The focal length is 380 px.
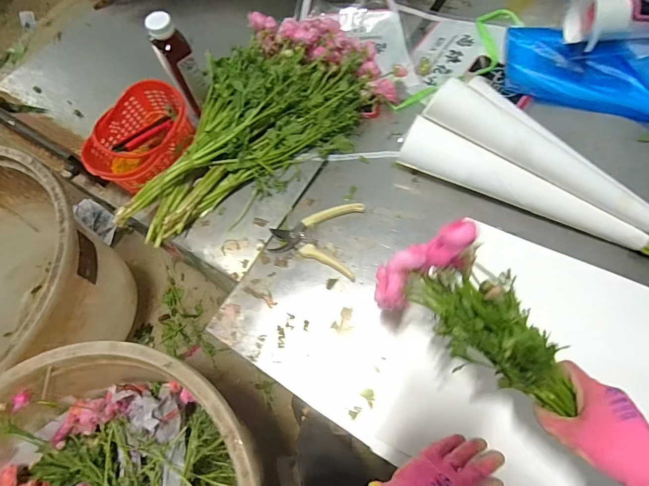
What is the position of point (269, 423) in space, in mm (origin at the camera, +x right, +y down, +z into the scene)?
(-181, 595, 1257)

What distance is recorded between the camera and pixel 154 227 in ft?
2.117

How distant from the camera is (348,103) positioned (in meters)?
0.715

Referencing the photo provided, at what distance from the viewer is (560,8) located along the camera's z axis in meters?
0.801

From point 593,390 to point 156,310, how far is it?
1398 millimetres

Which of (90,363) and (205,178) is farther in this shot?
(90,363)

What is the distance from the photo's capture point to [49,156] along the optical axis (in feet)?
2.449

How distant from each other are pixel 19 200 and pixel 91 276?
443mm

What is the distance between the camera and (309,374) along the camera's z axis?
1.889ft

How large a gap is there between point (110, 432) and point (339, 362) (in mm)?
750

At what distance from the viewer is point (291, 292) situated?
0.618 metres

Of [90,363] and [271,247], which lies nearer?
[271,247]

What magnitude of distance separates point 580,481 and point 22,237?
5.586 feet

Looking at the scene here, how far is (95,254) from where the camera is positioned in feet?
3.704

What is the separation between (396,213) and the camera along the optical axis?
65.8 centimetres

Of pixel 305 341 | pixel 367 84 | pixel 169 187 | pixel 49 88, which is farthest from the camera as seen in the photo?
pixel 49 88

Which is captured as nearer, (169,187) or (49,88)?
(169,187)

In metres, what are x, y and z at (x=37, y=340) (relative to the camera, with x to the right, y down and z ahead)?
(-0.684, 0.232, 0.908)

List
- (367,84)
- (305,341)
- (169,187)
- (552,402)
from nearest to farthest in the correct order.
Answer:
(552,402), (305,341), (169,187), (367,84)

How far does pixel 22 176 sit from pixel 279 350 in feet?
3.562

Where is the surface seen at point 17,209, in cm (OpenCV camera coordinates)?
(-103.2, -11.4, 128.1)

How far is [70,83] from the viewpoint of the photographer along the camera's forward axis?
2.730 ft

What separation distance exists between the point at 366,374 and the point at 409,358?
0.068 m
